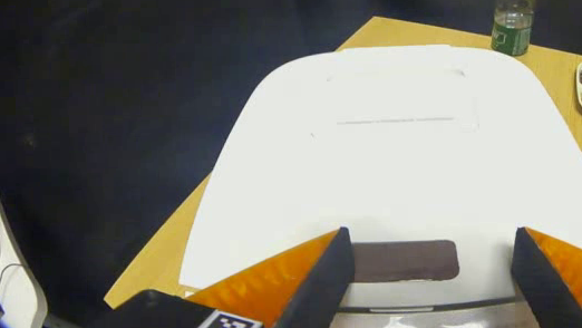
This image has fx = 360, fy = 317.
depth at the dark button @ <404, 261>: 16.2 centimeters
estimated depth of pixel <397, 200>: 18.8 centimeters
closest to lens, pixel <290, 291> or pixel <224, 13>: pixel <290, 291>
